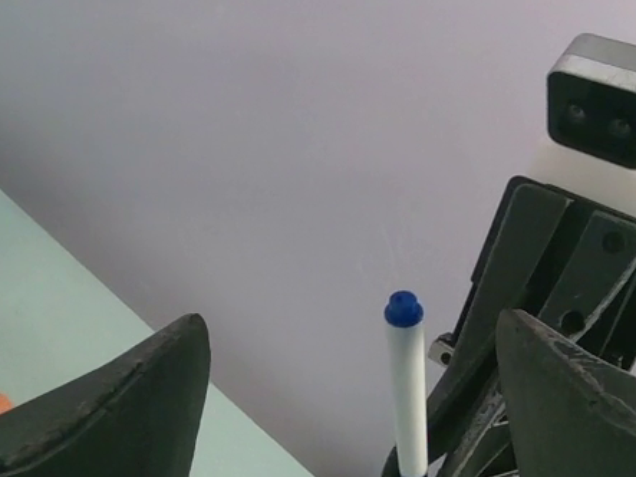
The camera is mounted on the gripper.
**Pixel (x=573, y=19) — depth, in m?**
Depth: 0.522 meters.

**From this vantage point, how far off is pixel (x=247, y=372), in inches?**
26.3 inches, roughly.

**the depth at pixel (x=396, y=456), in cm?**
It's about 19.6 centimeters away.

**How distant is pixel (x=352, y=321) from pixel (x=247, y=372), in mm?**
Around 129 millimeters, point to point.

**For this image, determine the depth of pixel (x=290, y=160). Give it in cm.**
It's about 59.5 centimeters away.

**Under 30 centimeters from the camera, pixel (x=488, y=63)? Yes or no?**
no

